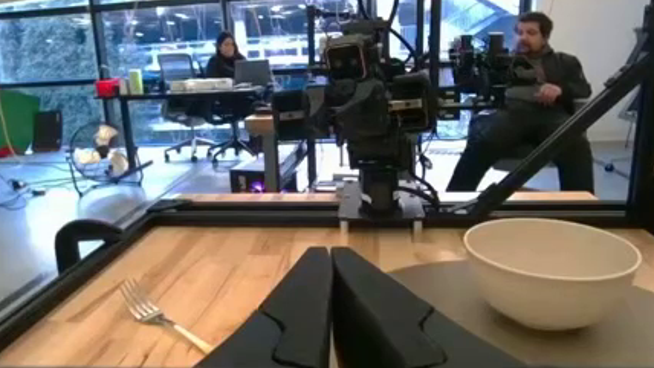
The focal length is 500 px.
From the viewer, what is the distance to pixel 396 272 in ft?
1.991

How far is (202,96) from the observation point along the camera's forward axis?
4071 mm

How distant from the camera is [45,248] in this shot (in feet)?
10.085

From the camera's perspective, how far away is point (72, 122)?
481.0cm

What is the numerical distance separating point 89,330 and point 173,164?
4352mm

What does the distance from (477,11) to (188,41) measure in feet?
8.585

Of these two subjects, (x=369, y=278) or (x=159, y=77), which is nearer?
(x=369, y=278)

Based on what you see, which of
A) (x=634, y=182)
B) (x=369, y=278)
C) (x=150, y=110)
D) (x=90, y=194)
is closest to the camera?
(x=369, y=278)

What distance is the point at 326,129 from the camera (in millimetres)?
585

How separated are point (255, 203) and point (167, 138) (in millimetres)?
4099

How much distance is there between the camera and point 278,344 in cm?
6.4

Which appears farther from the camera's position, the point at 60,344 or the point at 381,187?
the point at 381,187

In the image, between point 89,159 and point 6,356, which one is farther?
point 89,159

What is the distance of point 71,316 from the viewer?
51.7 centimetres

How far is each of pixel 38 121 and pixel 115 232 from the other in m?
4.790

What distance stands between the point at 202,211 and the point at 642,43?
0.686 meters

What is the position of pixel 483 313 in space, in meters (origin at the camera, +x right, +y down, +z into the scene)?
(0.156, 0.131, 0.510)

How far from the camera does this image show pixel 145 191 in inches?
156.53

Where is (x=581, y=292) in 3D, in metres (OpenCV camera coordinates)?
(0.218, 0.093, 0.442)

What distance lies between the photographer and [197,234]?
760 millimetres

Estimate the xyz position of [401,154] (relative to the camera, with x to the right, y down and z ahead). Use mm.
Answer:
(105, -42, 730)

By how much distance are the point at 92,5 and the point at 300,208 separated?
4.784m

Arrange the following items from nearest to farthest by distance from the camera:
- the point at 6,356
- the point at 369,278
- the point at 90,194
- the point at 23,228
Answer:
1. the point at 369,278
2. the point at 6,356
3. the point at 23,228
4. the point at 90,194
